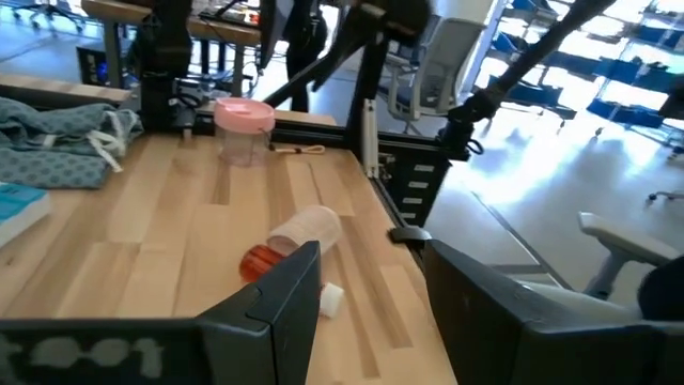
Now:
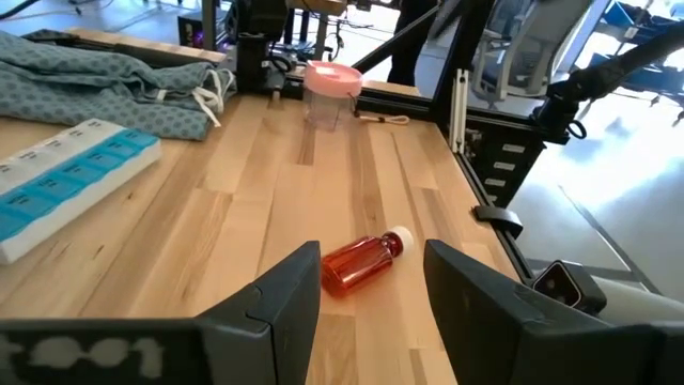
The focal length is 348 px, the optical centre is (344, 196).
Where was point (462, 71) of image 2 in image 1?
[369, 100]
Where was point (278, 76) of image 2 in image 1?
[188, 113]
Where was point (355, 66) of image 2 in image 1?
[266, 101]
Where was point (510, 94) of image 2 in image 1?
[423, 114]
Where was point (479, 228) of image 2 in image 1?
[395, 250]
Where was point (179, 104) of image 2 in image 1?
[70, 149]
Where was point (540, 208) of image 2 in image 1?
[462, 214]
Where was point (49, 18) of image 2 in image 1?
out of view
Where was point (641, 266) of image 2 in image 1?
[548, 260]
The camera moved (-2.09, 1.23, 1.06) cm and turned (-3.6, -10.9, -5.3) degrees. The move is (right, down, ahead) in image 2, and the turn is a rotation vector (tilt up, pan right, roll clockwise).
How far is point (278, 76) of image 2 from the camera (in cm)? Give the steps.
Same point in image 1: (188, 113)
Lens distortion: small
With the camera's turn undone = (188, 113) rotated by (3.6, 10.9, 5.3) degrees = (269, 85)
Shift in x = 269 - 278 = -9 px, too small to triangulate
Estimated depth ≈ 64.0 cm
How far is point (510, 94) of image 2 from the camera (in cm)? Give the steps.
Same point in image 1: (423, 114)
Lens distortion: small
With the camera's turn undone = (423, 114) rotated by (3.6, 10.9, 5.3) degrees = (508, 96)
Shift in x = 508 - 510 = -2 px, too small to triangulate
Estimated depth ≈ 253.9 cm
